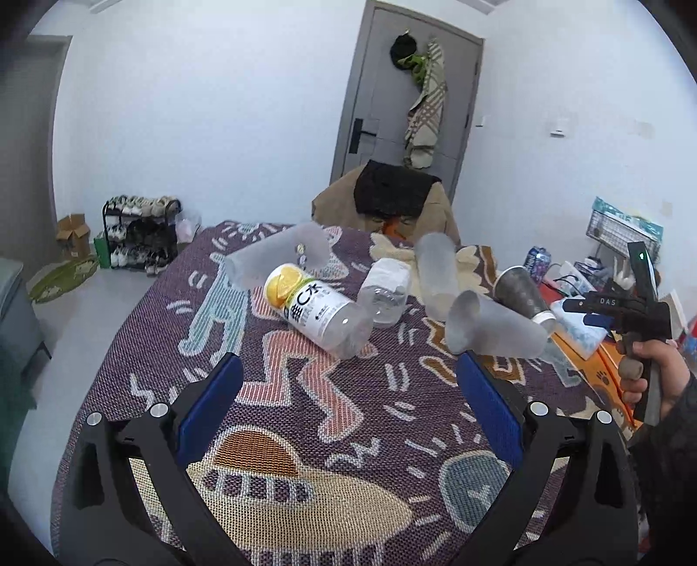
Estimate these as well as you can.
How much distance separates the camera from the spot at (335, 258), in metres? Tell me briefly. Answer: The depth of the spot at (335, 258) is 0.517 metres.
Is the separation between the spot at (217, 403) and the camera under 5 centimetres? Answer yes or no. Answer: no
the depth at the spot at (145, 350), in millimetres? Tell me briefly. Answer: Relative to the camera, the spot at (145, 350) sits at a depth of 217 millimetres.
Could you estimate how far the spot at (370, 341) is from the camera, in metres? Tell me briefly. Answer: The camera sees the spot at (370, 341) at a depth of 0.327 metres.
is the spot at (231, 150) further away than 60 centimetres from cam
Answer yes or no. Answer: yes
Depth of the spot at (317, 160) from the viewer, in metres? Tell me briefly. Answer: The camera sees the spot at (317, 160) at a depth of 1.588 metres.
